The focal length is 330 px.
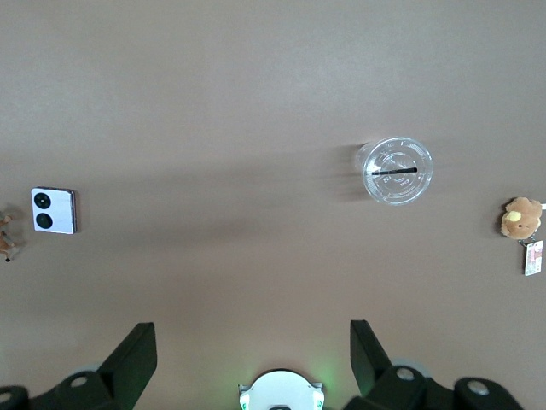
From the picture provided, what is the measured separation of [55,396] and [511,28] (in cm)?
71.7

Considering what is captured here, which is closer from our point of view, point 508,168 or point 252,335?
point 508,168

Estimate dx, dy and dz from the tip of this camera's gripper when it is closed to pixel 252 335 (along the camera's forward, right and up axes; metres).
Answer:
(0.538, -0.038, -0.215)

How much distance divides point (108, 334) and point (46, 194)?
0.324 metres

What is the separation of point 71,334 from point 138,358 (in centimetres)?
73.8

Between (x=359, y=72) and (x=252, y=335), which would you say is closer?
(x=359, y=72)

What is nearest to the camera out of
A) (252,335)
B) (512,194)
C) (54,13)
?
(54,13)

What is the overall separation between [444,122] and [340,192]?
8.56 inches

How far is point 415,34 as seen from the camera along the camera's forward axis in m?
0.540

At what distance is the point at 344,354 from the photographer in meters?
0.709

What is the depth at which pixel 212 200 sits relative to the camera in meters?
0.625

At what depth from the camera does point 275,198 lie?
62.1 cm

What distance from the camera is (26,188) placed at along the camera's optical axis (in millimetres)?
628

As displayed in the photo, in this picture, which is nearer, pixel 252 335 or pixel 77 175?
pixel 77 175

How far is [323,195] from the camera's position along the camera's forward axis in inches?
24.27

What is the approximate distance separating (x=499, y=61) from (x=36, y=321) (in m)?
1.033

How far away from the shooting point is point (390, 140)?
454 millimetres

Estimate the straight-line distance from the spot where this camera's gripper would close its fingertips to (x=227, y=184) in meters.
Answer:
0.470

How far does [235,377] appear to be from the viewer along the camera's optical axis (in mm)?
733

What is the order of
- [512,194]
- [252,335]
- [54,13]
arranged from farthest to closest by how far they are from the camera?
1. [252,335]
2. [512,194]
3. [54,13]

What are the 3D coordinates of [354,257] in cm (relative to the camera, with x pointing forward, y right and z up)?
(64.8, 15.6, -10.0)

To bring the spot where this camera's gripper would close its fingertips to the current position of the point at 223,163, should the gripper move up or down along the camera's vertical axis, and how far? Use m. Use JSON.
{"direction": "up", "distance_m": 0.138}

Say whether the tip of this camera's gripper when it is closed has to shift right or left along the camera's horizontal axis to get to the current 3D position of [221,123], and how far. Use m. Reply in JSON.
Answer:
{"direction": "left", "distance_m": 0.085}

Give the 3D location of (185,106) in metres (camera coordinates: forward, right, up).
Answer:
(0.580, -0.158, 0.176)

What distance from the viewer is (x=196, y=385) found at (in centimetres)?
74.2

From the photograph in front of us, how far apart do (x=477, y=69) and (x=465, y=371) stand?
615 mm

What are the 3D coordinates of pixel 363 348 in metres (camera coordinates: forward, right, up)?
(0.124, 0.033, -0.054)
